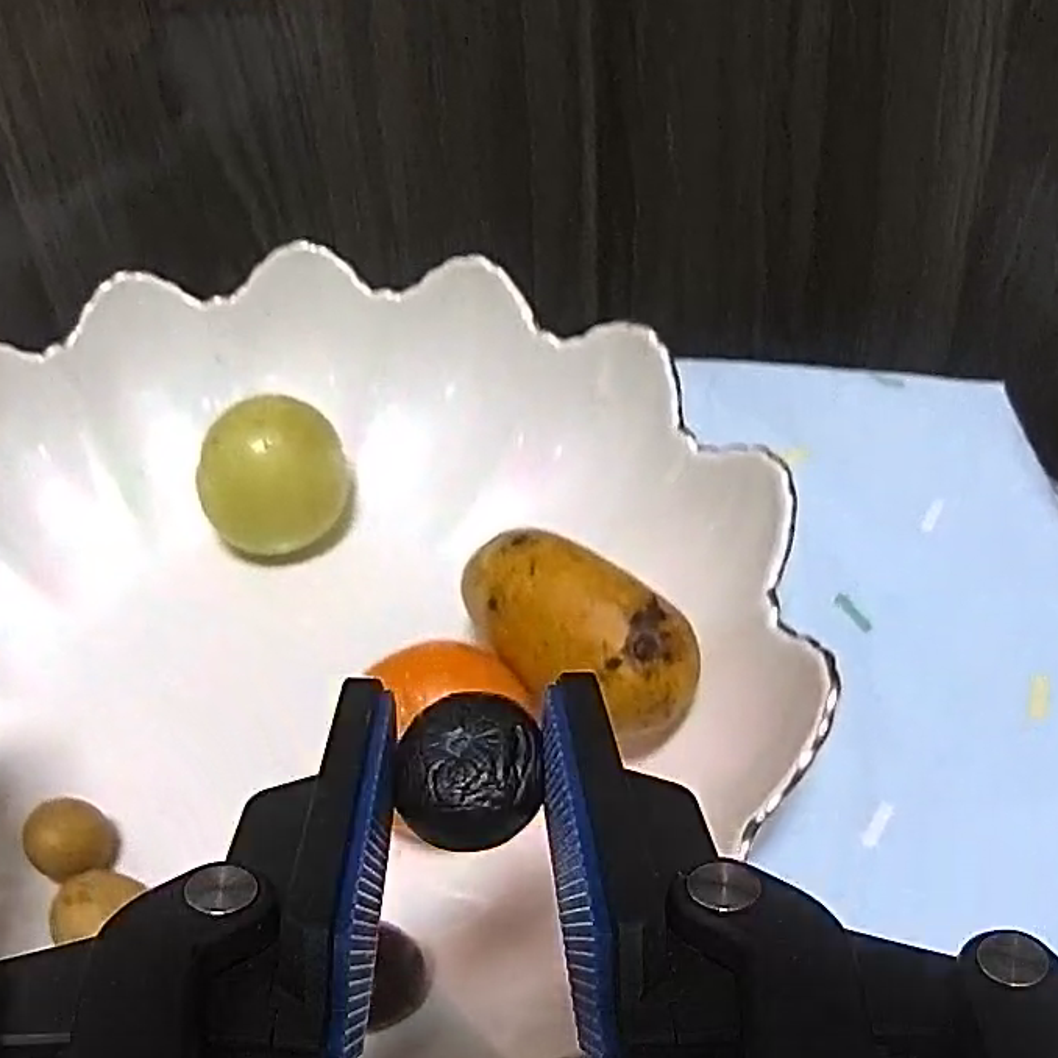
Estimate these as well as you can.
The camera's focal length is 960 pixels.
Input: Picture this frame reflected across its horizontal center line. On which side of the green fruit at (273, 475), left or right, does the dark wrinkled fruit at (472, 771) land?
Output: Right
Input: Would a camera move just long enough to touch the dark wrinkled fruit at (472, 771) be too short to touch the green fruit at (273, 475)?
Output: Yes
Input: If a hand at the photo's centre reaches for the green fruit at (273, 475), does it go right or left?
Output: Left
Input: If this photo were flipped upside down, would the green fruit at (273, 475) appear below the dark wrinkled fruit at (472, 771)?
Output: Yes
